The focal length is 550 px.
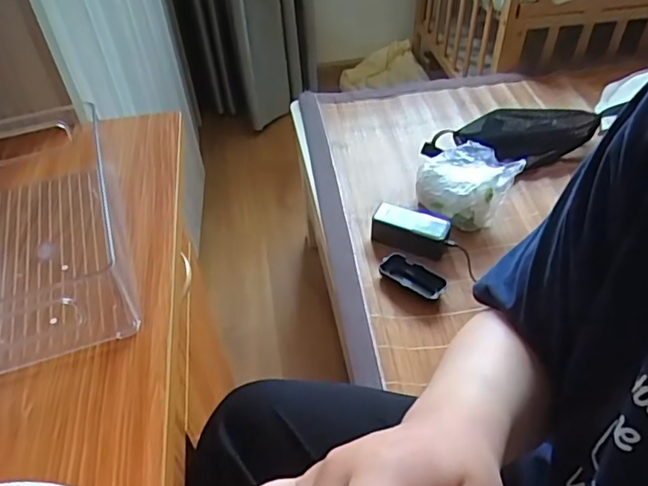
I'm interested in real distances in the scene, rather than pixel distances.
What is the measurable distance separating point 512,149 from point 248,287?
2.507 feet

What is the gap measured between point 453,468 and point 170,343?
10.95 inches

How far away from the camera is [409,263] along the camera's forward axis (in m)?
0.909

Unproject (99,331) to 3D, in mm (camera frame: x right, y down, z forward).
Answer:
(-178, 70, 434)

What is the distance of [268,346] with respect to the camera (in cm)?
151.9

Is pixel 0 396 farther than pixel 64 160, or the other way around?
pixel 64 160

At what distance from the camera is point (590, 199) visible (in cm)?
31.7

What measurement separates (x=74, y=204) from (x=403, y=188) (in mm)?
679

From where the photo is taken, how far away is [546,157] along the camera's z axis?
3.469ft

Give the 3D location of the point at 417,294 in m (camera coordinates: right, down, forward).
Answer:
(0.149, 0.082, 0.877)

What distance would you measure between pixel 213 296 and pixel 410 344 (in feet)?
2.395

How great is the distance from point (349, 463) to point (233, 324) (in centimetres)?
126.6

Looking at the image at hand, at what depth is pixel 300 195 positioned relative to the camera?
1.622 m

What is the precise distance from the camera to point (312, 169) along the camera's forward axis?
116.1 cm

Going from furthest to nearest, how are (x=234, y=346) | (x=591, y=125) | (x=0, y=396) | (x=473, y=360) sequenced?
(x=234, y=346), (x=591, y=125), (x=0, y=396), (x=473, y=360)

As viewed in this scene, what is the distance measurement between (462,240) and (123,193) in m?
0.593

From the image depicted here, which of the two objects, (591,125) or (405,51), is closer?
(591,125)

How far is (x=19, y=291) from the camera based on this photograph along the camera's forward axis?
47.5 centimetres

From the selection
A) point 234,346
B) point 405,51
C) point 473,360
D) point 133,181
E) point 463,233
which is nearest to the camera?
point 473,360

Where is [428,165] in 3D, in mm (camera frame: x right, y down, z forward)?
(189, -140, 1001)

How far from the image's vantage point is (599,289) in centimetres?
31.0

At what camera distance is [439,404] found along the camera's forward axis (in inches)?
11.80

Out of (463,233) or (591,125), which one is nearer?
(463,233)
